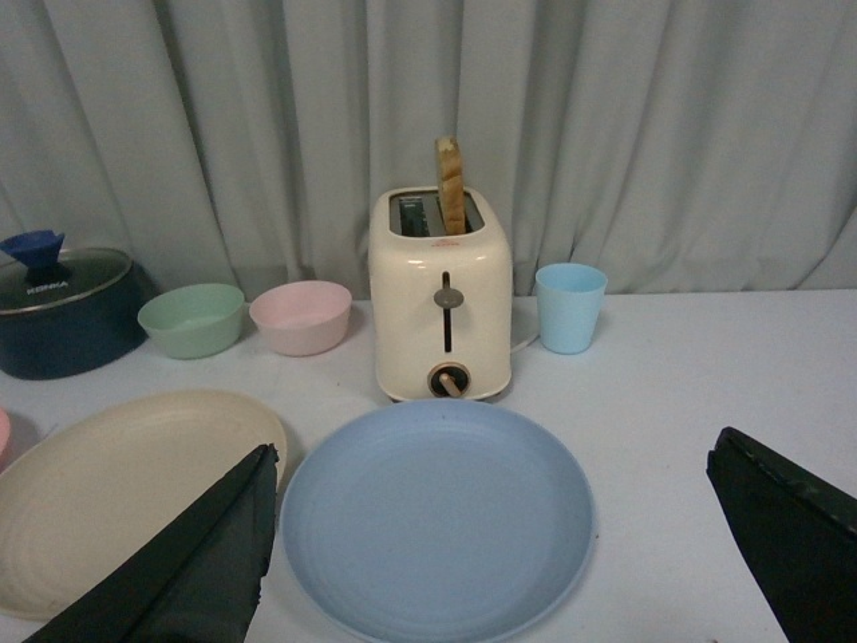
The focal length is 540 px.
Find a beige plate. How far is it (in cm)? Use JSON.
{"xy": [87, 496], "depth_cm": 42.6}
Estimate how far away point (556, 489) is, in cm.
41.3
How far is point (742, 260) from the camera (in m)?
0.678
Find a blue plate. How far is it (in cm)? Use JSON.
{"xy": [438, 521], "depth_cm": 39.8}
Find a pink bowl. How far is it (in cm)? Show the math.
Pixel: (281, 311)
Endpoints: (252, 318), (348, 318)
Size in the image = 348 - 252 = 96 px
Real size: about 11.0 cm
Distance from the camera = focal length * real size / size in the image = 540 * 11.0 / 96 = 61.9 cm
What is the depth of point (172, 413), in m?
0.507
